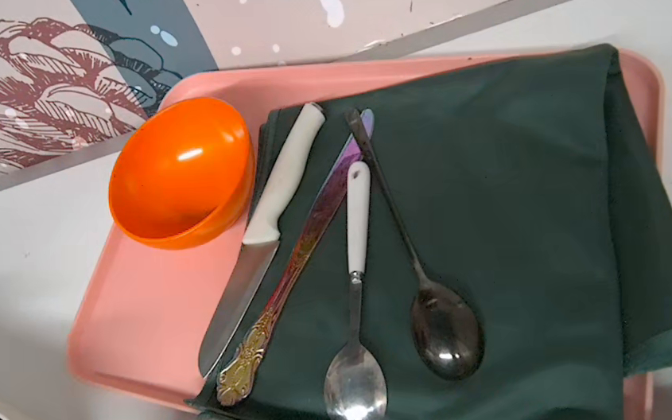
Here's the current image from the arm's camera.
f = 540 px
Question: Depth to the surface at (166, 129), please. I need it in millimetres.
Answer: ~408 millimetres

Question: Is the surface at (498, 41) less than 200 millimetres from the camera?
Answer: no

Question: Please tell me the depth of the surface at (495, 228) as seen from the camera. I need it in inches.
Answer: ~13.3 inches

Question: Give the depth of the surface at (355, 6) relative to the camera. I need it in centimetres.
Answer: ~47.6 centimetres

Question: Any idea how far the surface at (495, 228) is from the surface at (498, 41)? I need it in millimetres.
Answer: ~158 millimetres

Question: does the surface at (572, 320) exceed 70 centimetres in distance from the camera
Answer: no

